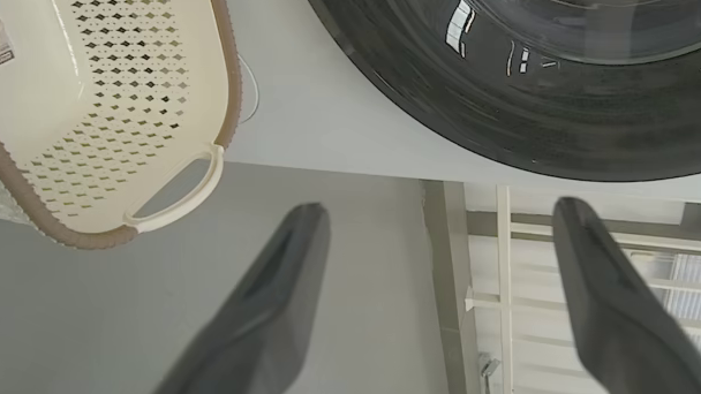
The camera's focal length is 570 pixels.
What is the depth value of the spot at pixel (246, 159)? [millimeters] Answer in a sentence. In camera coordinates, the spot at pixel (246, 159) has a depth of 610 millimeters.
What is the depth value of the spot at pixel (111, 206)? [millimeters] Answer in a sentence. In camera coordinates, the spot at pixel (111, 206) has a depth of 429 millimeters.
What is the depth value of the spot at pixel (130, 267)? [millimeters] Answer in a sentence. In camera coordinates, the spot at pixel (130, 267) has a depth of 619 millimeters.
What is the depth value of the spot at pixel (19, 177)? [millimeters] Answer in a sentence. In camera coordinates, the spot at pixel (19, 177) has a depth of 326 millimeters.
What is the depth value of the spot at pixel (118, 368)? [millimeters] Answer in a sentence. In camera coordinates, the spot at pixel (118, 368) has a depth of 618 millimeters.
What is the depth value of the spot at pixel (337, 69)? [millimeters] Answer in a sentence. In camera coordinates, the spot at pixel (337, 69) has a depth of 498 millimeters.
